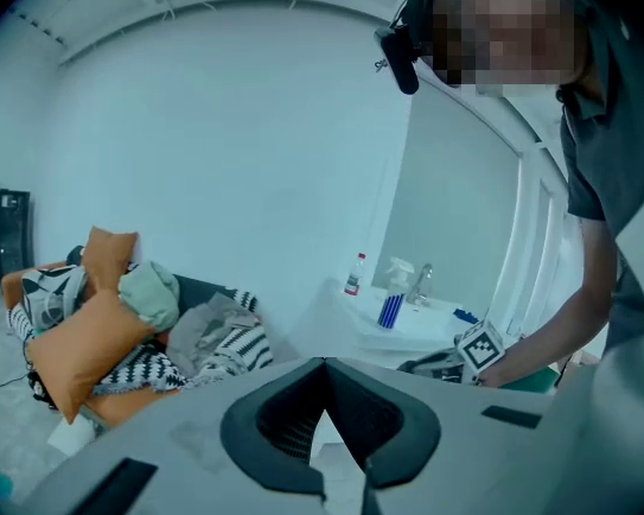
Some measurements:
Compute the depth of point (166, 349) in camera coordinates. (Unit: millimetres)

563

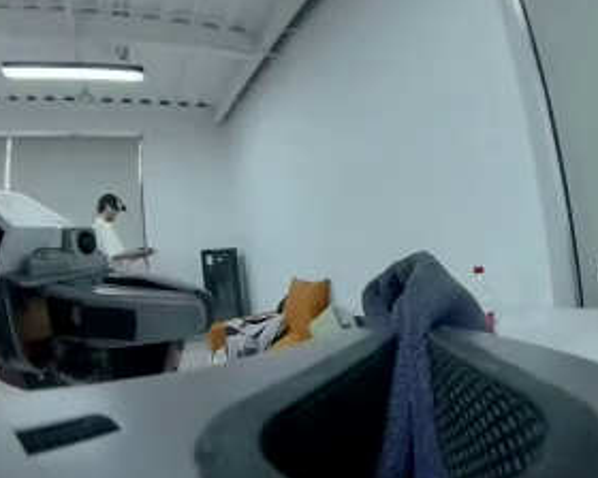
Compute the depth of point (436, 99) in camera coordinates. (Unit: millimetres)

1082

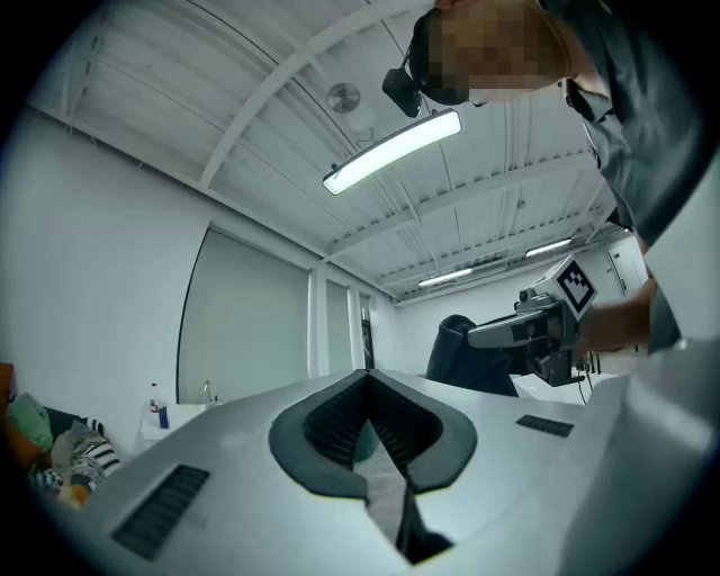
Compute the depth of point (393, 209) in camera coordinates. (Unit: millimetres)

2047

